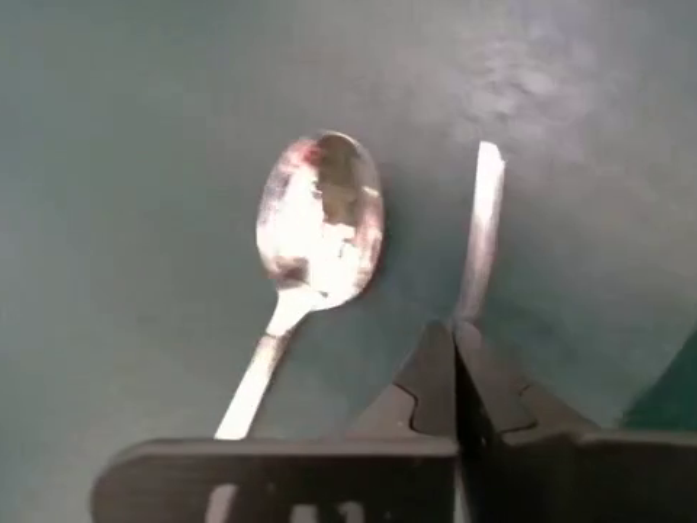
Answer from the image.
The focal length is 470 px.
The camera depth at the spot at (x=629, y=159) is 12.5 centimetres.
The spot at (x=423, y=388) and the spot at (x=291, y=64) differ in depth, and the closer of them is the spot at (x=423, y=388).
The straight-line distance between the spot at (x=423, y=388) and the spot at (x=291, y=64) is 12.1 centimetres.
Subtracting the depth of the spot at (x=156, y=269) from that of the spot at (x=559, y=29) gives -4.4 centimetres.
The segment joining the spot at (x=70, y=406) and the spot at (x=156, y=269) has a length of 6.6 centimetres.
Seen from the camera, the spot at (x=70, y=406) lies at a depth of 18.7 centimetres.
